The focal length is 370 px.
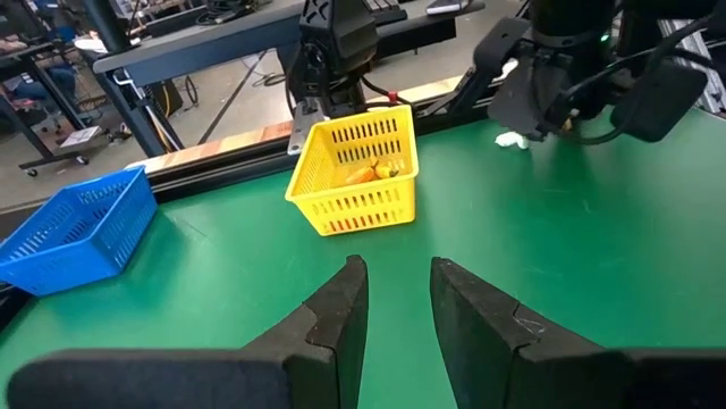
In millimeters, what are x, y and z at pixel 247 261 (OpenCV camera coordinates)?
(-111, 50, 343)

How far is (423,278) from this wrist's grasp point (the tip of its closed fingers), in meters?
0.175

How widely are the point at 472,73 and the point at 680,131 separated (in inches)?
8.42

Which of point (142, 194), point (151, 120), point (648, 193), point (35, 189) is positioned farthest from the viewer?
point (35, 189)

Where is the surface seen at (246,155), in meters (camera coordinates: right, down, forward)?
(-0.166, -0.073, 0.510)

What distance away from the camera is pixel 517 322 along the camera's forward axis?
0.220 ft

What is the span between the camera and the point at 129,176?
0.448 m

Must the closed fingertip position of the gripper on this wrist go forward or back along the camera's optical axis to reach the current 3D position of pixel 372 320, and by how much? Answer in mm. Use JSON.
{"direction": "forward", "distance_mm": 149}

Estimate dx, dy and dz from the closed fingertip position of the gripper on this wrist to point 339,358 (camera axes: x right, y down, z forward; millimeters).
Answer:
(-15, 6, -48)

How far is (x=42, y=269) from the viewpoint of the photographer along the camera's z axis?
0.345m

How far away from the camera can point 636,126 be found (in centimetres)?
27.2

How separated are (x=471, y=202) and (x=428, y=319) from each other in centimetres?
12.9

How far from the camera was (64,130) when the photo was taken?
3.604 metres

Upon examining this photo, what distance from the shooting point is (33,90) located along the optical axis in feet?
11.194

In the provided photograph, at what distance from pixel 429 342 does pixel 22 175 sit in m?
4.406

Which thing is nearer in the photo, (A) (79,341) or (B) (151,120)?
(A) (79,341)

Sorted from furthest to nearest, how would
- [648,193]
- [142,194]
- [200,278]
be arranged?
[142,194], [200,278], [648,193]

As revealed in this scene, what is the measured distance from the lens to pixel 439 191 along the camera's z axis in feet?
1.182

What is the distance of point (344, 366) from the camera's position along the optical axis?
0.218 feet

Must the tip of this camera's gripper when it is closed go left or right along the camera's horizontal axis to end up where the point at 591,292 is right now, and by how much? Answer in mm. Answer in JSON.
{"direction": "right", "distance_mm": 136}

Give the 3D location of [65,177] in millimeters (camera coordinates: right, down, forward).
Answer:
(-2499, -251, 3018)

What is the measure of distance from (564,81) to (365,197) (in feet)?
0.611

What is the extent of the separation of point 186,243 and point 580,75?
1.326 feet

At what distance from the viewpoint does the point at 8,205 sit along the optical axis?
2.815 m

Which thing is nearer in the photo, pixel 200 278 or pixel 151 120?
pixel 200 278

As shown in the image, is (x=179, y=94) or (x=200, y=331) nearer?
(x=200, y=331)

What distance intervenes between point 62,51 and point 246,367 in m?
4.446
